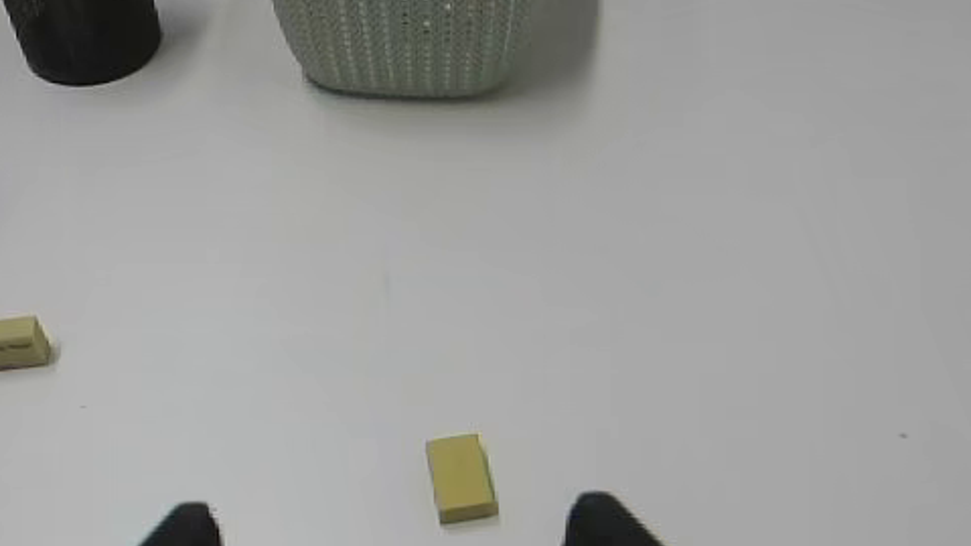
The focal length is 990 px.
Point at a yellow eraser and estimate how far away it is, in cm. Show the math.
Pixel: (457, 461)
Edges: (454, 436), (469, 518)
Span in the image = sqrt((469 - 454)^2 + (518 - 436)^2) = 83 px
Real span: about 3.2 cm
Depth = focal length * real span / span in the image = 990 * 3.2 / 83 = 38.2 cm
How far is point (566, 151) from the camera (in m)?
0.50
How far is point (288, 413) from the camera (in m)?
0.41
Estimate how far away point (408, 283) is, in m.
0.45
